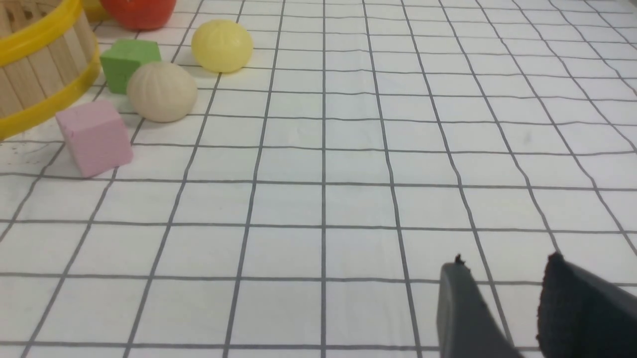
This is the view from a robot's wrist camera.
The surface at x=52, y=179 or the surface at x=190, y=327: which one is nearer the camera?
surface at x=190, y=327
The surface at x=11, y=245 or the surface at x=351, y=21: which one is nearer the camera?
surface at x=11, y=245
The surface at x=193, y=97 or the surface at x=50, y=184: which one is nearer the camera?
surface at x=50, y=184
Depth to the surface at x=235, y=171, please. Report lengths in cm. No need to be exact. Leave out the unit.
32
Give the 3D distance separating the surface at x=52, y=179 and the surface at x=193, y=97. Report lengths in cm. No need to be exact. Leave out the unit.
12
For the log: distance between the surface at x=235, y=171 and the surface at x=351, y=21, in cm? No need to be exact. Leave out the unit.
27
